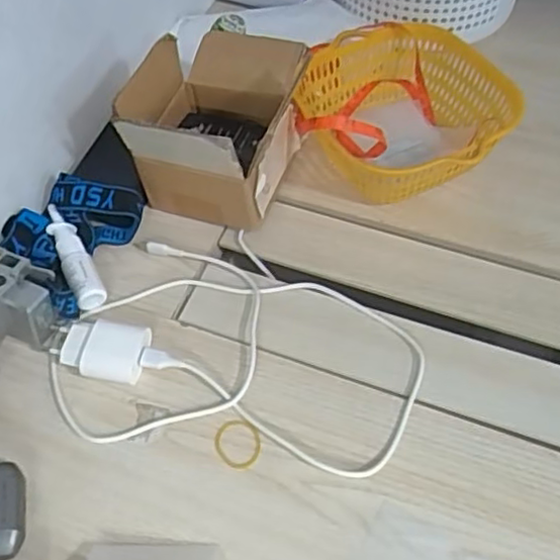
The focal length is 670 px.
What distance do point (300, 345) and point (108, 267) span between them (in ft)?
0.57

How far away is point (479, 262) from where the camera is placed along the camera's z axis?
0.55 metres

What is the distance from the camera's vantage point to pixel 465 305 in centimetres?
52.4

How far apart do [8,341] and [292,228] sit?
0.797ft

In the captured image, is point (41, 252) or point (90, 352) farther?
point (41, 252)

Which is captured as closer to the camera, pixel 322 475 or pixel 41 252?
pixel 322 475

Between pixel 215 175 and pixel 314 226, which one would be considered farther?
pixel 314 226

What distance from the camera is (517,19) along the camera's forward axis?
2.392ft

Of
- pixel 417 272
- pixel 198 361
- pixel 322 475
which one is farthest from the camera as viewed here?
pixel 417 272

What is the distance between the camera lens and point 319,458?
0.45m

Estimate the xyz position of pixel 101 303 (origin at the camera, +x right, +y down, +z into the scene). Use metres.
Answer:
(-0.138, 0.018, 0.516)

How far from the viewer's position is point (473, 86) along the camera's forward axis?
2.020ft

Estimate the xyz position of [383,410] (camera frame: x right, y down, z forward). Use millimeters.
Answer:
(72, 91, 471)

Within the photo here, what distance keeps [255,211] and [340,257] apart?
0.08m

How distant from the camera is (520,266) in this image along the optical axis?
1.813 ft

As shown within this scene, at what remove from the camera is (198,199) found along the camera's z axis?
1.778 ft

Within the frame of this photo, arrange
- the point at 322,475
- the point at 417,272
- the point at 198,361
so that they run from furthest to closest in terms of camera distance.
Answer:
the point at 417,272
the point at 198,361
the point at 322,475

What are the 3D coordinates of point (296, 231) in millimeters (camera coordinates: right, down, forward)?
(14, -41, 566)

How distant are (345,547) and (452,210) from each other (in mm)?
298

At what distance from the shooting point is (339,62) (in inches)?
24.69

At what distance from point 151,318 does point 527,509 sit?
0.957 feet

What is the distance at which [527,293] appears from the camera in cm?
53.4

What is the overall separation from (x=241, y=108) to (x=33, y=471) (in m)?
0.33
